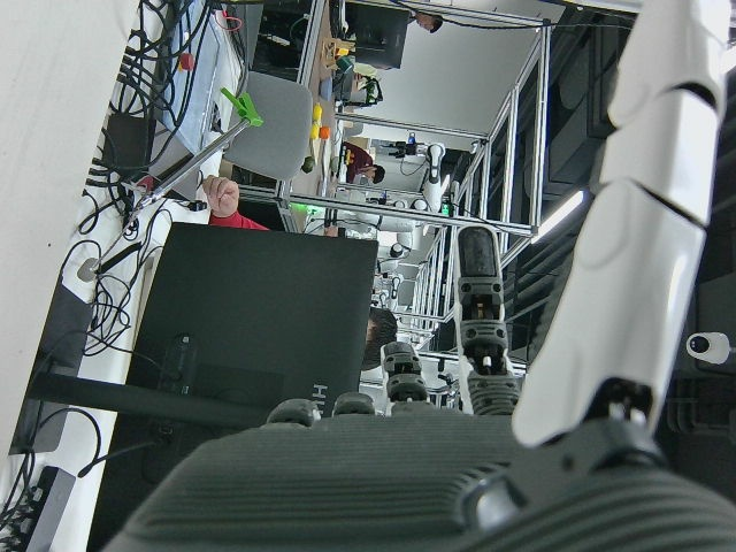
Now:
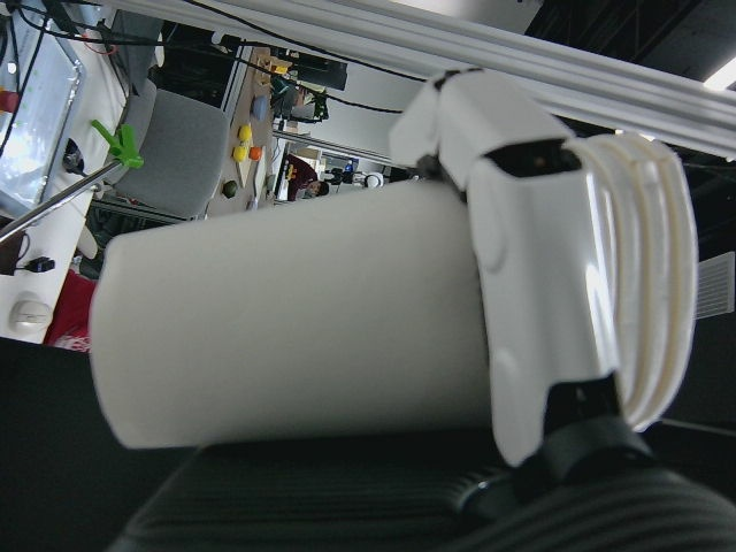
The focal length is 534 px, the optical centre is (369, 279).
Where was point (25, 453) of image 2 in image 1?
[265, 288]
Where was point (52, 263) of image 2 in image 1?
[205, 204]
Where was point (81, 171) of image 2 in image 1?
[219, 129]
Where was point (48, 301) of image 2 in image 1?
hidden
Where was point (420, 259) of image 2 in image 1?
out of view
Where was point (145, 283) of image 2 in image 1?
out of view
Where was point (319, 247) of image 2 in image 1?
out of view
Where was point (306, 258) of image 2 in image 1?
out of view
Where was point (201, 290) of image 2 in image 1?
out of view
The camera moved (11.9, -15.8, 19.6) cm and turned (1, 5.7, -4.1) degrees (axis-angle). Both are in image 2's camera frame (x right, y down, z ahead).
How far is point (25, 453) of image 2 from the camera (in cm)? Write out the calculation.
Same point in image 1: (265, 288)
Lens distortion: small
Corrected for the turn = (265, 288) rotated by (-1, -5.7, 4.1) degrees = (208, 288)
Shift in x = 208 - 25 = 183 px
Pixels from centre = 208 - 369 = -161 px
Depth = (focal length · move right - pixels from centre · move ahead) / shift = (534 · 11.9 - (-161) · 19.6) / 183 = (6354.6 - (-3155.6)) / 183 = 9510.2 / 183 = 52.0 cm
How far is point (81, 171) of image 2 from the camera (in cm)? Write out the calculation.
Same point in image 1: (219, 129)
Lens distortion: small
Corrected for the turn = (219, 129) rotated by (-1, -5.7, 4.1) degrees = (172, 122)
Shift in x = 172 - 81 = 91 px
Pixels from centre = 172 - 369 = -197 px
Depth = (focal length · move right - pixels from centre · move ahead) / shift = (534 · 11.9 - (-197) · 19.6) / 91 = (6354.6 - (-3861.2)) / 91 = 10215.8 / 91 = 112.3 cm
